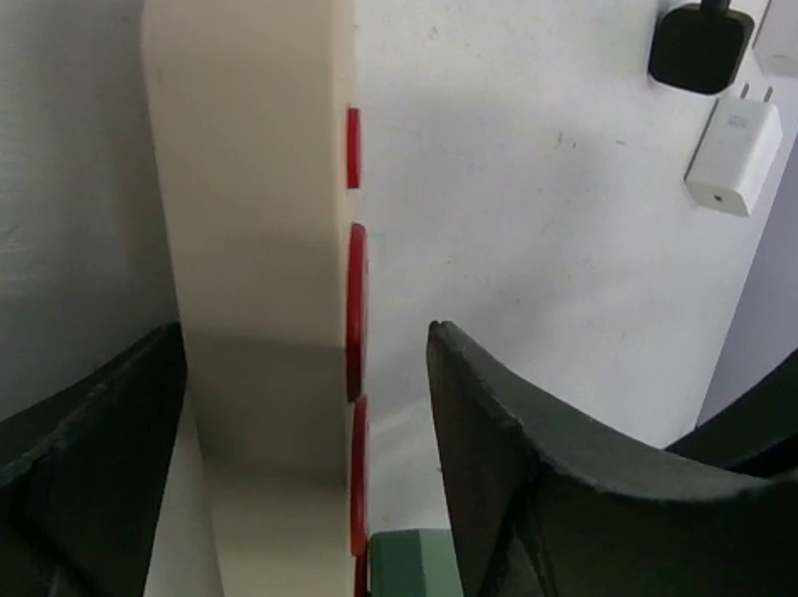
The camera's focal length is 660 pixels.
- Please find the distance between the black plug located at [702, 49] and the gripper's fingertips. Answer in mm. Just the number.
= 233
